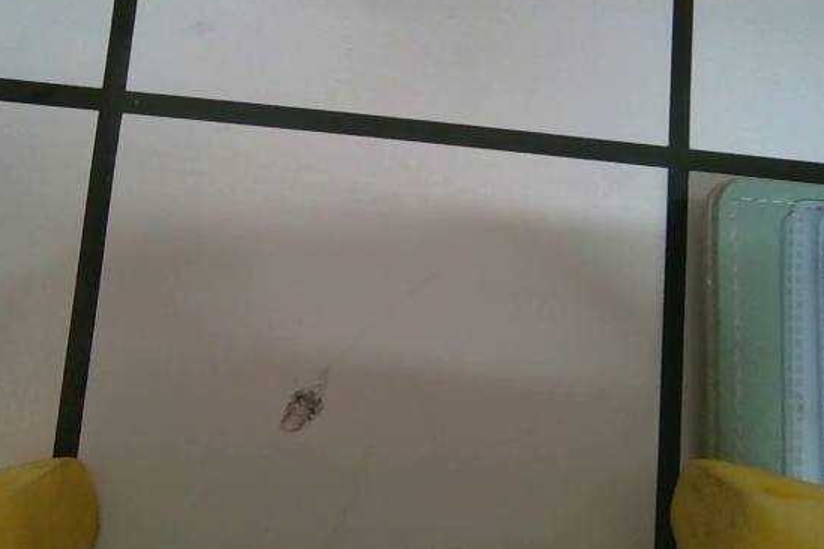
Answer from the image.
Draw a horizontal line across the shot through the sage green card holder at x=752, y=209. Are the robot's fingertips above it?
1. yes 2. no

2

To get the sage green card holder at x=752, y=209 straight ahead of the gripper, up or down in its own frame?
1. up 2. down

1

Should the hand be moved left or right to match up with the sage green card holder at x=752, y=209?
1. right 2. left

1

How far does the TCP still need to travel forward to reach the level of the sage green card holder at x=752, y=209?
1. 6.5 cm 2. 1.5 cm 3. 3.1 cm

3

